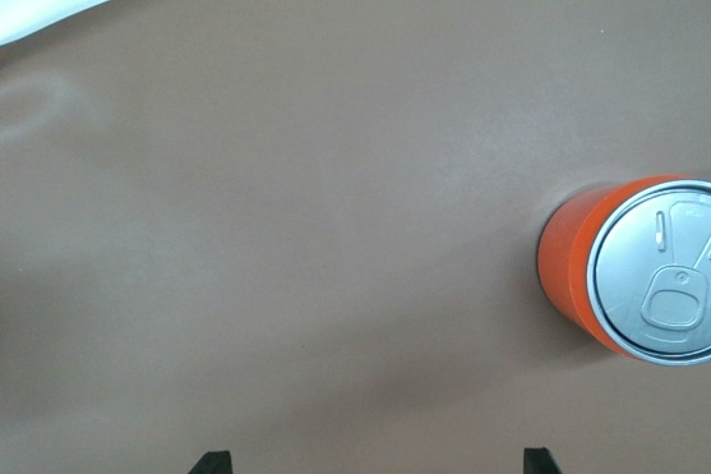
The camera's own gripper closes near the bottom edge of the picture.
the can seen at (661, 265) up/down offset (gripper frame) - up: 0.04m
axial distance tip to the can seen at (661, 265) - 0.27m
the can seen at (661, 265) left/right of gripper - right
